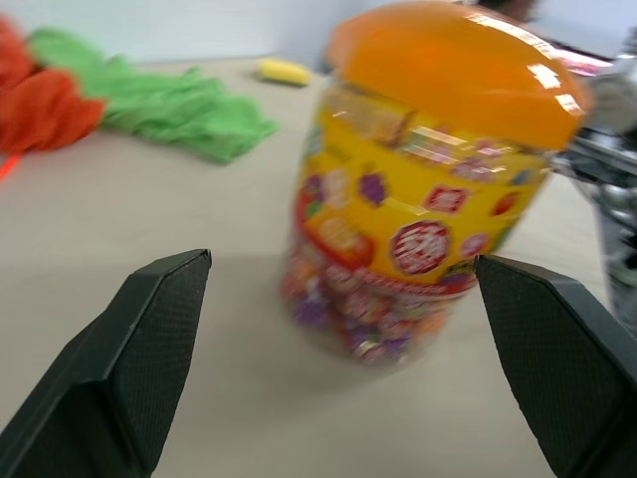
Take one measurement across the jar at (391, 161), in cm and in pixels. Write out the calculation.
Real size ≈ 12.2 cm
Endpoints: (315, 113), (507, 234)
Size in the image = √((507 - 315)² + (234 - 113)²) = 227 px
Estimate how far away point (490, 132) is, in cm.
16.4
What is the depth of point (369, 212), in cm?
19.7
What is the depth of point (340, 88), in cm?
19.2
